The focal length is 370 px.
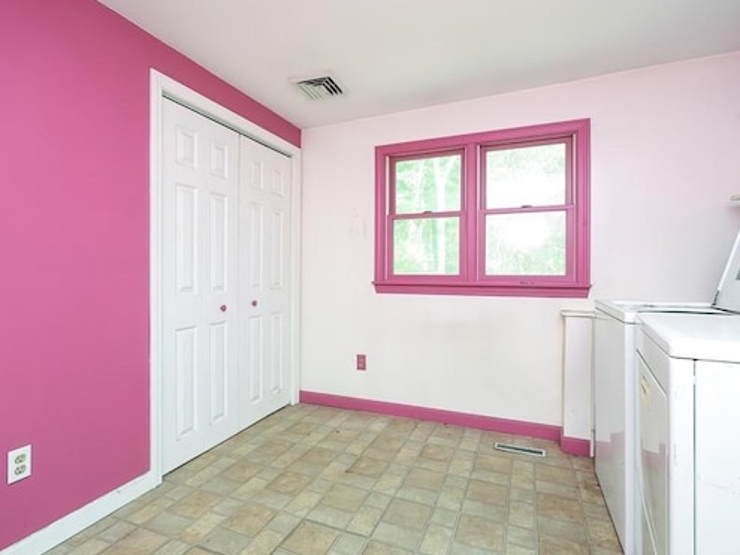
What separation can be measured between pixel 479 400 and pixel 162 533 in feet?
6.83

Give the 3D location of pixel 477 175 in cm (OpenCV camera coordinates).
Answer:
(79, -75, 280)

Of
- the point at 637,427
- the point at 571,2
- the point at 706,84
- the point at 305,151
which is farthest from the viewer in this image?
the point at 305,151

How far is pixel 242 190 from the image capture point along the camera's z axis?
2638 millimetres

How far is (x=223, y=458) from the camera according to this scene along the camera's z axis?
89.7 inches

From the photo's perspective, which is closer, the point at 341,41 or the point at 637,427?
the point at 637,427

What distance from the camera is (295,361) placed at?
3.27 metres

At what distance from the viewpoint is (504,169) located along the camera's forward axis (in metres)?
2.78

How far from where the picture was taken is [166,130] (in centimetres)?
206

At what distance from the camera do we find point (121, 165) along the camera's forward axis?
5.96 feet

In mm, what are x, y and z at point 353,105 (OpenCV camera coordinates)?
(-131, -1319, 2861)

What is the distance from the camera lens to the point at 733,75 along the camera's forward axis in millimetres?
2219

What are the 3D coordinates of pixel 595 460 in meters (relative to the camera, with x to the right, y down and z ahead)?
(1.28, 1.04, 2.18)

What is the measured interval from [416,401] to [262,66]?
2.60 metres

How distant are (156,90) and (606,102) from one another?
2725 mm

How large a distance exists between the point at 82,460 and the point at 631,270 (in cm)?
317

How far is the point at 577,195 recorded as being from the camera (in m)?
2.53

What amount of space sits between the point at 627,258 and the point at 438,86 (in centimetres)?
167

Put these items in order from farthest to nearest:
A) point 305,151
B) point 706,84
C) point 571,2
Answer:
point 305,151
point 706,84
point 571,2

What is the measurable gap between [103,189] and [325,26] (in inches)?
54.1

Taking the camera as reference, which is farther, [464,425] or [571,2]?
[464,425]

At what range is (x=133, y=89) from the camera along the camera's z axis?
1878 millimetres

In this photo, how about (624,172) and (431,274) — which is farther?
(431,274)
